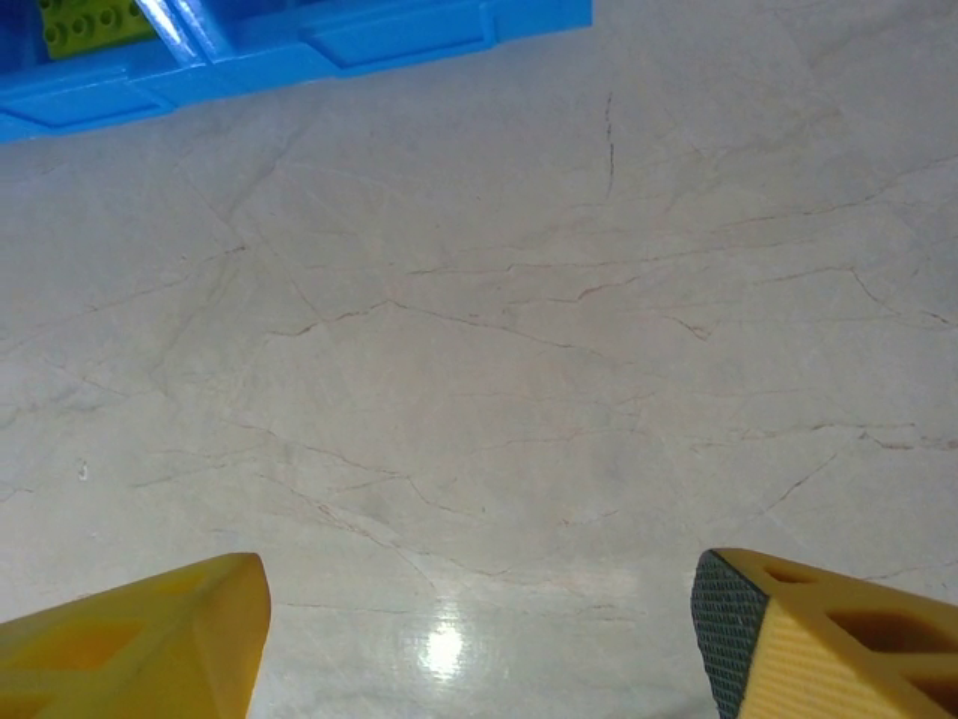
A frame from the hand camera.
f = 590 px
**Which side border of the image, right or left, has less space between it and the blue tray at 220,48?**
left

**Would lifting the blue tray at 220,48 straight up in the picture leave it on the right side of the image?**
no

